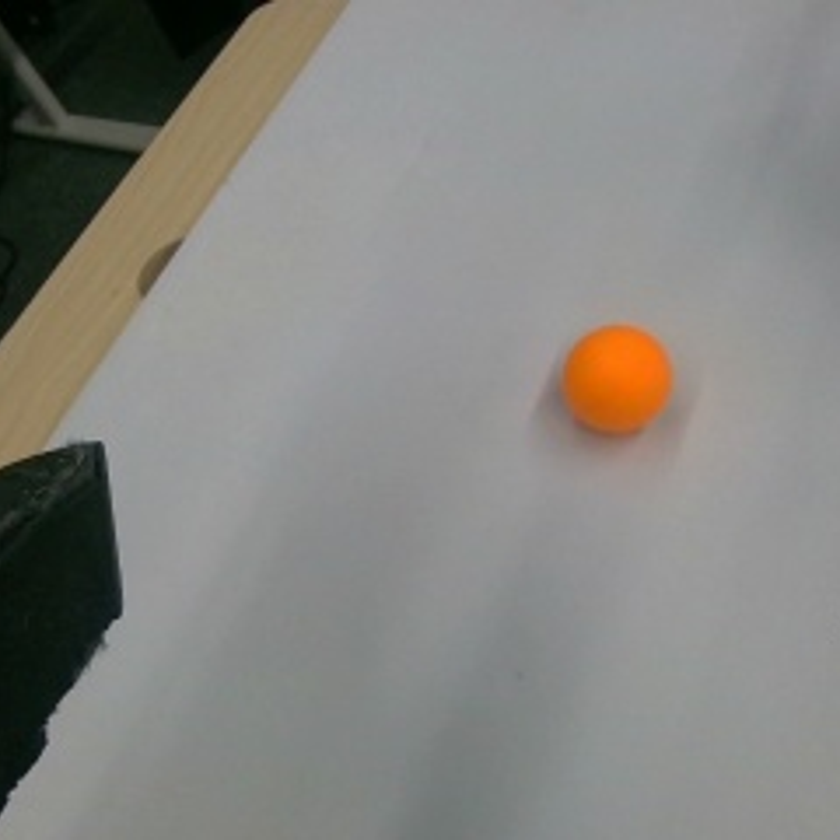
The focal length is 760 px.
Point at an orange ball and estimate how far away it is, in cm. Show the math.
Location: (617, 365)
Edge pixels: (565, 379), (673, 379)
Apparent size = 673 − 565 = 108 px
Real size ≈ 3.9 cm
Distance = focal length × real size / apparent size = 760 × 3.9 / 108 = 27.4 cm
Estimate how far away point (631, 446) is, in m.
0.30
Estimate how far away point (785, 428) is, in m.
0.29
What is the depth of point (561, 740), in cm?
24.9
